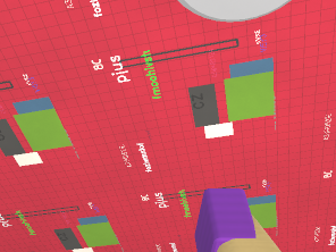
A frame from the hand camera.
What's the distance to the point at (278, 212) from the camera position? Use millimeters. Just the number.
485
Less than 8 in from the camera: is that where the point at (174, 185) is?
no
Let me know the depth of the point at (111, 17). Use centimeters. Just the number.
31.0
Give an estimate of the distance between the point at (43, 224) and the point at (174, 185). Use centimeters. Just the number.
14.8
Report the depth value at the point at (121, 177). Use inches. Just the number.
17.0
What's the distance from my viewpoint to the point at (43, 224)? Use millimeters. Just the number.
484
